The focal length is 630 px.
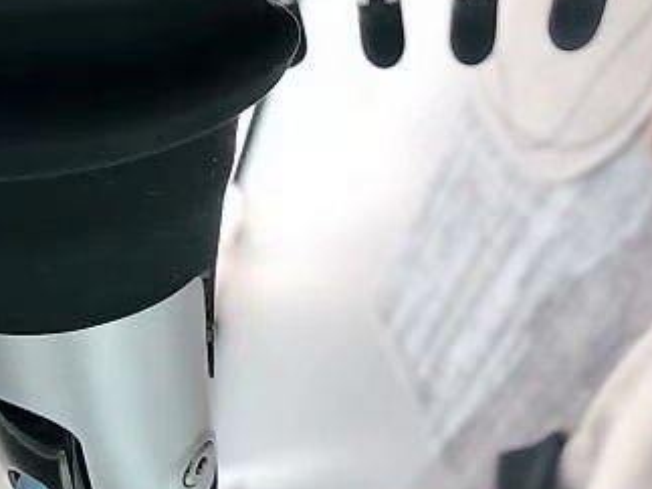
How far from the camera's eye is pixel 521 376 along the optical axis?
95.9 centimetres

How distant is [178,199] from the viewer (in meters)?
0.068

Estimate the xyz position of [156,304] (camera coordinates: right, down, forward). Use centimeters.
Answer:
(-1.9, 0.7, 7.3)

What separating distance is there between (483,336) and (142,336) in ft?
3.332

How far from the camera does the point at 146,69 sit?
5.8 cm

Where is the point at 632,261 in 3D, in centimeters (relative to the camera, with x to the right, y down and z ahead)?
(39.2, 2.2, 77.7)

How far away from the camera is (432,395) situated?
1.166 metres

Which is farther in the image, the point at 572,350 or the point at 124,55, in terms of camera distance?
the point at 572,350

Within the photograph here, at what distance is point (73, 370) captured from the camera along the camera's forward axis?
7.2cm

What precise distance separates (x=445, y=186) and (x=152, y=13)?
1.119m

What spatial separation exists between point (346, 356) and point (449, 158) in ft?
1.873

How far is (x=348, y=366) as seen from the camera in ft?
4.836

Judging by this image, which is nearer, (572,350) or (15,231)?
(15,231)

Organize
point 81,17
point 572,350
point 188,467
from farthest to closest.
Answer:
point 572,350 → point 188,467 → point 81,17

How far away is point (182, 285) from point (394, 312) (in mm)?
1240

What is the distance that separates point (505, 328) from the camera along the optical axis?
991 mm

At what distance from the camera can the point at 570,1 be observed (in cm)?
16.6

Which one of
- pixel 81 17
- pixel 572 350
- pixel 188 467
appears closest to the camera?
pixel 81 17

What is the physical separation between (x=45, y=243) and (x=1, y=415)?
0.084 ft

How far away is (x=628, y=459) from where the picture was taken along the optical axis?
432 mm

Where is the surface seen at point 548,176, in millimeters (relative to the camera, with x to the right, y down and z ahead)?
(333, -101, 913)

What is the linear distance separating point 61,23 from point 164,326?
36 millimetres
